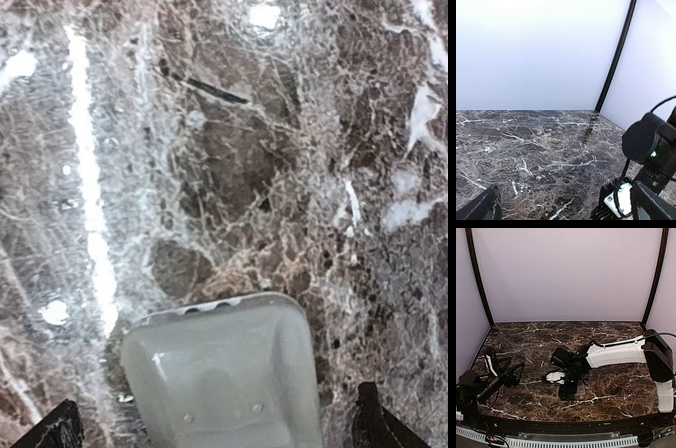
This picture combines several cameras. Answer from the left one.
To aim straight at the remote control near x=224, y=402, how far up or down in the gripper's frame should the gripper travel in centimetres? I'd say 1.3 centimetres up.
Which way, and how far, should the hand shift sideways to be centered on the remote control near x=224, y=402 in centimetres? 0.2 centimetres right.
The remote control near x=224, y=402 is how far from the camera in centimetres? The depth is 8.5 centimetres.
